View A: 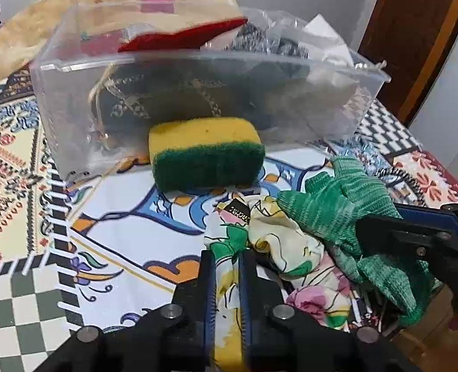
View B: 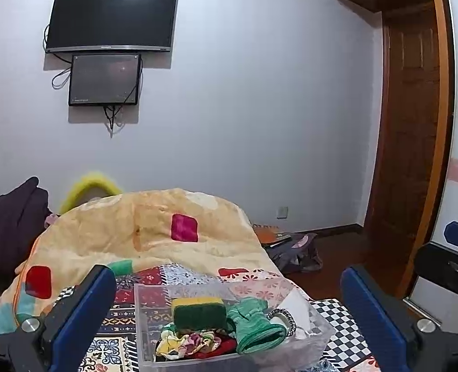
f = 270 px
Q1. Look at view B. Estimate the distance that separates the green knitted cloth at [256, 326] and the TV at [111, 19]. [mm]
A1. 1548

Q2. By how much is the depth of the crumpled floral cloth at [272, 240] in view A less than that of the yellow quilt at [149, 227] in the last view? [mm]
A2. 646

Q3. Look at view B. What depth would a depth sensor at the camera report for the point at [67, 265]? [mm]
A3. 602

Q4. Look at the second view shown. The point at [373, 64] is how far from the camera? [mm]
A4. 1946

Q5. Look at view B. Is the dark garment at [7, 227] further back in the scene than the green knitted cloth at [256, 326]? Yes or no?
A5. yes

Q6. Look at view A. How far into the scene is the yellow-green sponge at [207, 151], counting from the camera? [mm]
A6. 142

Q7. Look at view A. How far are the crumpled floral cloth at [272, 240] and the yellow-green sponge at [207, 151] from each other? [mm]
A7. 57

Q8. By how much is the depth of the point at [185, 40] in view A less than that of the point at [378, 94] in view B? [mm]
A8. 1856

